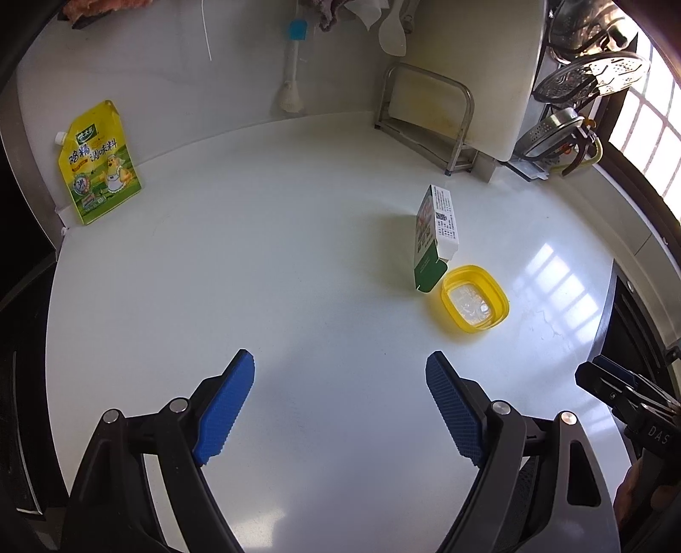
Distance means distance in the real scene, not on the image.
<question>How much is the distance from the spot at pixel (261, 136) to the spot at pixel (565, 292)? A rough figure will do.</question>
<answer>22 inches</answer>
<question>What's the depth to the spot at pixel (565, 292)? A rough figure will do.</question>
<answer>11 inches</answer>
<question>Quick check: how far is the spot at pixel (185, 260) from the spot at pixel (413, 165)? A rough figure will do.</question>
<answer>15 inches</answer>
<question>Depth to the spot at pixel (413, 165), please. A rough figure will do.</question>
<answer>16 inches</answer>
